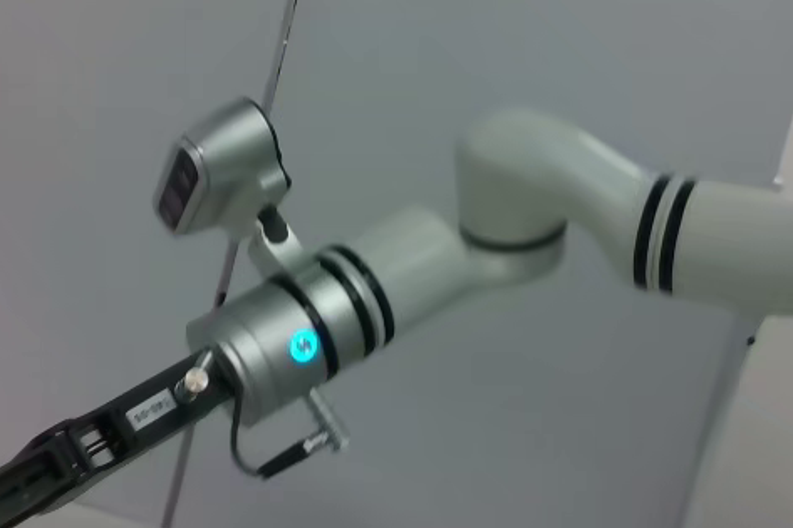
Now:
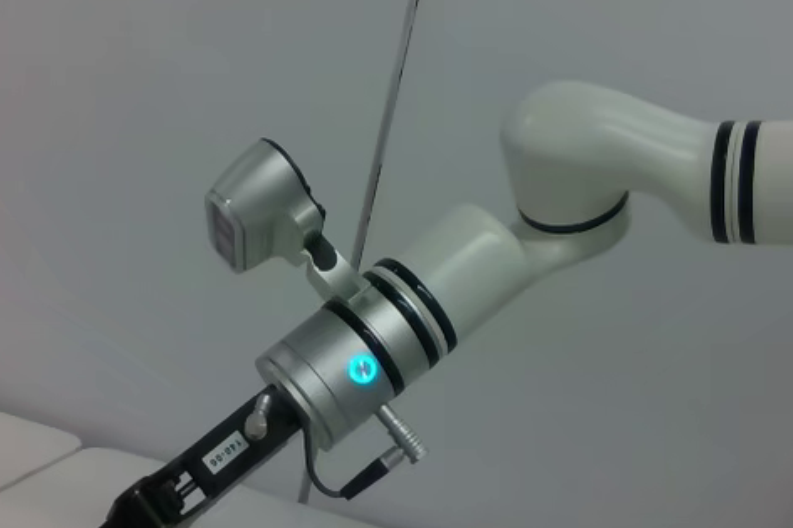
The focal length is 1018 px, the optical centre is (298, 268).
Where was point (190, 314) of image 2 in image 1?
[48, 326]
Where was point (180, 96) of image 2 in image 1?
[42, 92]
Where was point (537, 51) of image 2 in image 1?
[417, 63]
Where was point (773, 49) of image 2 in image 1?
[648, 73]
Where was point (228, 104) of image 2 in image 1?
[95, 104]
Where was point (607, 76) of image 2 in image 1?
[486, 92]
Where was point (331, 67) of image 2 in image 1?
[205, 70]
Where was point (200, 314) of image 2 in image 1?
[59, 326]
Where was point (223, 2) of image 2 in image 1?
out of view
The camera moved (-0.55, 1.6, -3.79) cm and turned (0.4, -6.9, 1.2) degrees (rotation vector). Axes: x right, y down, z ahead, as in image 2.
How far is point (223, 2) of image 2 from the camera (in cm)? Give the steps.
Same point in image 1: out of view, so can't triangulate
Estimated depth ≈ 86.8 cm
